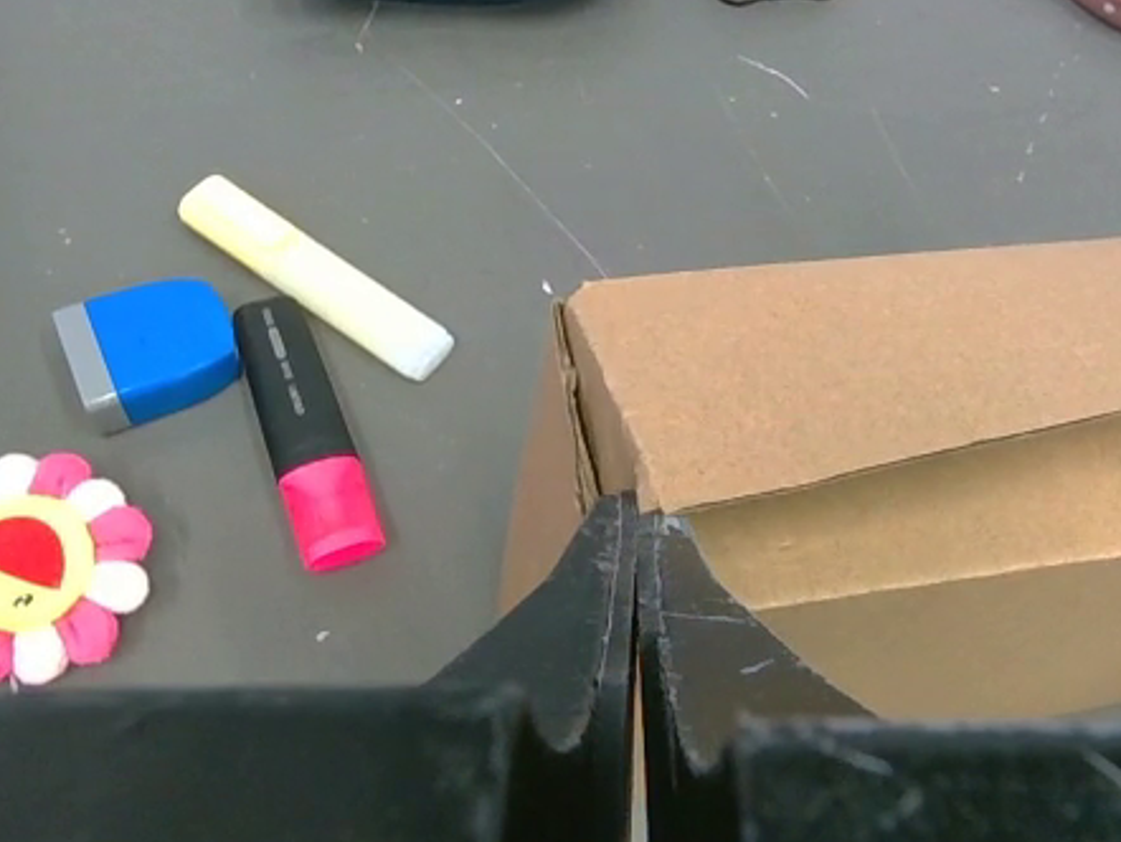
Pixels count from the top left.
### In the camera view, does sliding the marker at [323, 483] away from the blue eraser at [148, 348] mean moving it right or left?
Right

### Moving rightward in the image from the blue eraser at [148, 348], is the gripper heading toward or away from the marker at [323, 483]?
Toward

